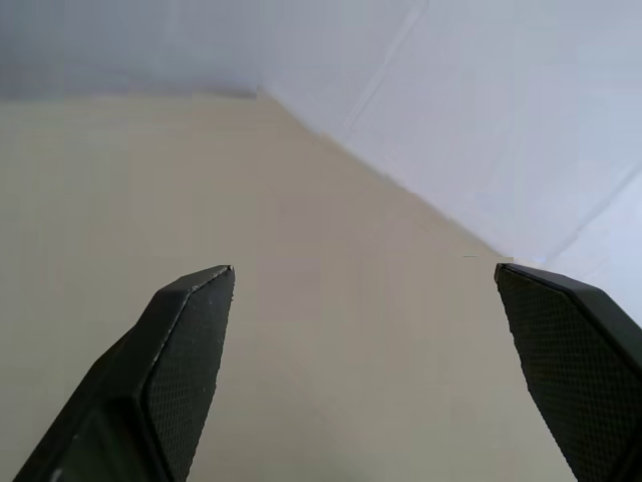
Question: Taking 4 centimeters as the threshold, is the point at (x=579, y=450) beyond it from the camera? Yes or no?
Answer: Yes

Question: Along the viewing direction, how far away is the point at (x=552, y=330) in cm?
Answer: The estimated depth of the point at (x=552, y=330) from the camera is 7.8 centimeters.

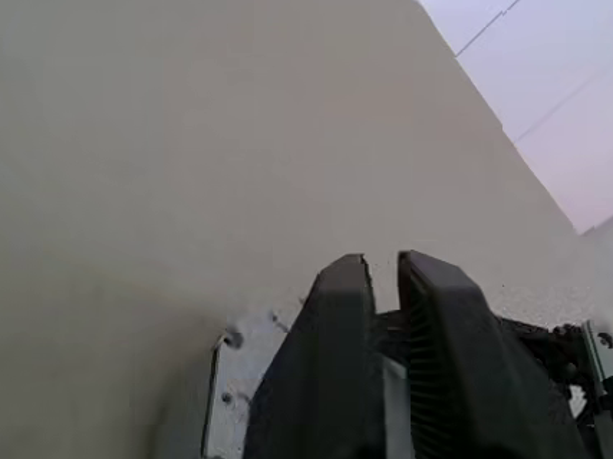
Question: Taking 4 centimeters as the threshold, is the point at (x=427, y=300) beyond it from the camera? Yes or no?
Answer: Yes

Question: Along the viewing direction, how far away is the point at (x=172, y=396) in cm?
Answer: The estimated depth of the point at (x=172, y=396) from the camera is 17.2 centimeters.

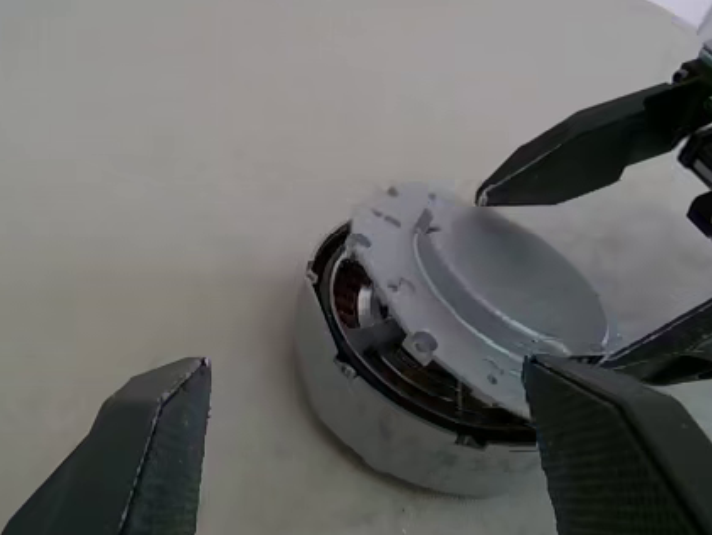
Question: Taking 3 centimeters as the threshold, is the point at (x=112, y=479) beyond it from the camera? Yes or no?
Answer: Yes

Question: Along the viewing direction, how far away is the point at (x=479, y=449) in cm?
Answer: The estimated depth of the point at (x=479, y=449) from the camera is 16.4 centimeters.

